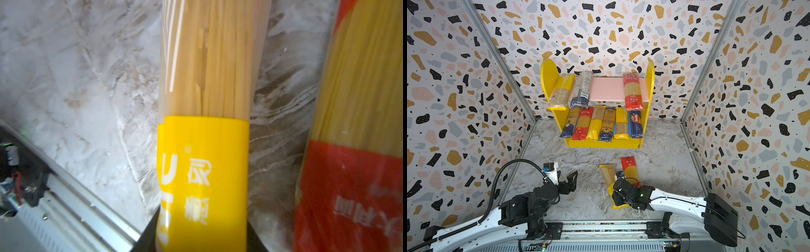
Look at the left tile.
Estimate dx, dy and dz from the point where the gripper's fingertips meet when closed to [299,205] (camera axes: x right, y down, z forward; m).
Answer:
(0.078, 0.007, 0.013)

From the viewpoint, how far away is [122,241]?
7.25 inches

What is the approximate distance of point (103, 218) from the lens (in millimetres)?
197

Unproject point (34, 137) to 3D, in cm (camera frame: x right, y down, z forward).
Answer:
(-30.2, 2.0, 26.0)

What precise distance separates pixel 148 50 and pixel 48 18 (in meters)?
0.24

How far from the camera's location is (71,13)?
23.1 centimetres

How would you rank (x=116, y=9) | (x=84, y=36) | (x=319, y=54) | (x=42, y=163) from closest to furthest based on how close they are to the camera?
(x=319, y=54) < (x=116, y=9) < (x=84, y=36) < (x=42, y=163)

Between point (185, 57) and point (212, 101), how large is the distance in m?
0.03

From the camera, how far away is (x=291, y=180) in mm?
122

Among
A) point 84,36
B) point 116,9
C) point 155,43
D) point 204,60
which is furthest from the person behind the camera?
point 84,36

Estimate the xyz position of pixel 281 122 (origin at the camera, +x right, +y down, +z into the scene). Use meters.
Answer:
(0.074, -0.002, 0.126)

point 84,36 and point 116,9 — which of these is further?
point 84,36

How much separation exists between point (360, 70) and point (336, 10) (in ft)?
0.20

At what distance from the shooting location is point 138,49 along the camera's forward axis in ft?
0.60

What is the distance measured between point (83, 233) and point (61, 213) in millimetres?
56

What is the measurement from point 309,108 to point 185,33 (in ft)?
0.38

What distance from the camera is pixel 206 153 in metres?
0.06

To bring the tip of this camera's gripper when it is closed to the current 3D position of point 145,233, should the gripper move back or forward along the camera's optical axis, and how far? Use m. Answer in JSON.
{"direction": "back", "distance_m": 0.034}

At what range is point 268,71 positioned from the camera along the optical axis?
0.13 m

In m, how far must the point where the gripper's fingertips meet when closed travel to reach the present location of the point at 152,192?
0.10

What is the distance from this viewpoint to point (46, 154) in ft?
0.81

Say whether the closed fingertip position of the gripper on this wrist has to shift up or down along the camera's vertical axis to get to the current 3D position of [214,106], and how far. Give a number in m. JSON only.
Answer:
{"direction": "up", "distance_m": 0.059}

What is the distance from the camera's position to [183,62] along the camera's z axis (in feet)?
0.23

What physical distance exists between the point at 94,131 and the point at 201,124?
0.21m

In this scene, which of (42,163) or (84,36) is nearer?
(84,36)

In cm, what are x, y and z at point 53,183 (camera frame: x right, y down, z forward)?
(-24.4, 9.2, 23.7)

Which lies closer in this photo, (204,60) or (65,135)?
(204,60)
